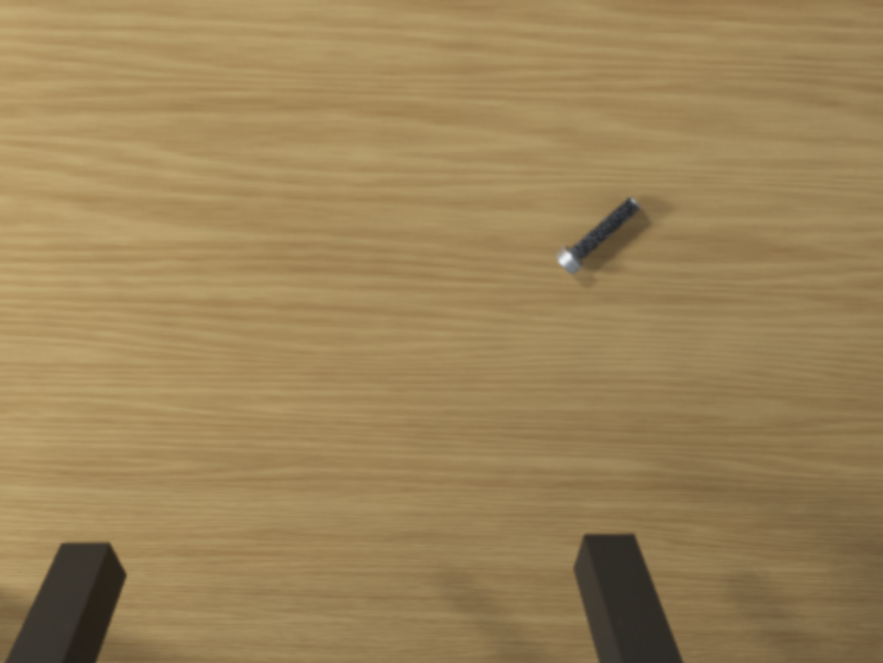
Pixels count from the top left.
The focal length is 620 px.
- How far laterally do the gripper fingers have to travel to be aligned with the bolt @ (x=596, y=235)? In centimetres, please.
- 6.4 centimetres to the right
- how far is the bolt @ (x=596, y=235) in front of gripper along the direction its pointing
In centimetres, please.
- 7.6 centimetres
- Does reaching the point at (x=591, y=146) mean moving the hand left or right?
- right
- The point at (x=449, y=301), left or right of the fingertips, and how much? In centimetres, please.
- 2.8 centimetres to the right
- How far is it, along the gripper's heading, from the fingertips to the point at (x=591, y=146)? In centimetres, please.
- 8.1 centimetres
